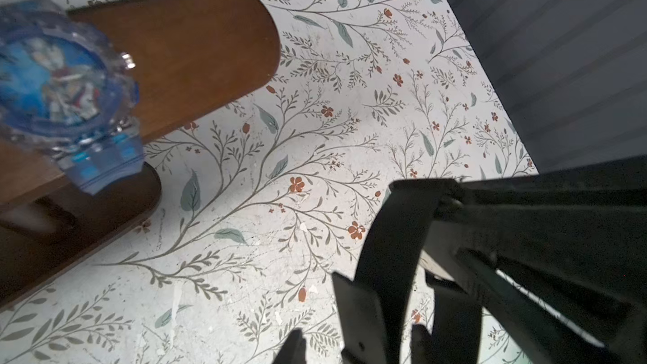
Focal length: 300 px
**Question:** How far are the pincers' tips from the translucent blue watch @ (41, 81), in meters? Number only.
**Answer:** 0.114

